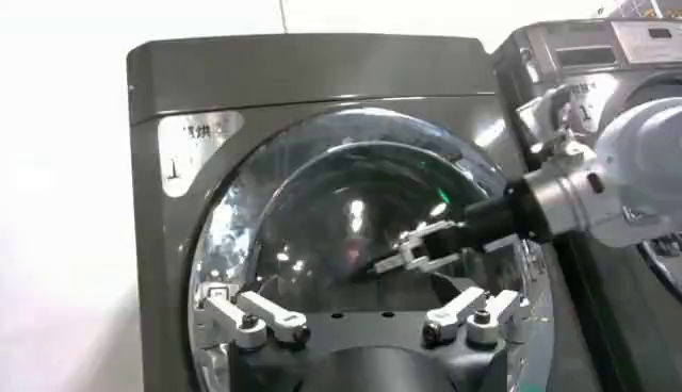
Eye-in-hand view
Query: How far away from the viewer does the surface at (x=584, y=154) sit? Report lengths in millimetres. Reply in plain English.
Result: The z-distance from the camera to the surface at (x=584, y=154) is 313 millimetres.
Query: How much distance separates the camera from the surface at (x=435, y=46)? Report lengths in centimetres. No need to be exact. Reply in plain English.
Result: The distance from the camera to the surface at (x=435, y=46) is 66 centimetres.
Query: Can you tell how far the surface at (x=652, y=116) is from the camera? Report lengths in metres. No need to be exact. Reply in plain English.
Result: Relative to the camera, the surface at (x=652, y=116) sits at a depth of 0.29 metres.
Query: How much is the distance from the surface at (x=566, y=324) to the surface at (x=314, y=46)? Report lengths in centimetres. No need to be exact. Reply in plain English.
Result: The surface at (x=314, y=46) lies at a distance from the surface at (x=566, y=324) of about 64 centimetres.
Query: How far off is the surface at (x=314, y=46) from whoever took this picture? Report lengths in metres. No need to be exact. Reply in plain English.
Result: Looking through the camera, the surface at (x=314, y=46) is about 0.59 metres away.
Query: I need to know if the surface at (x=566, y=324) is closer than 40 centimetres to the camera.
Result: no
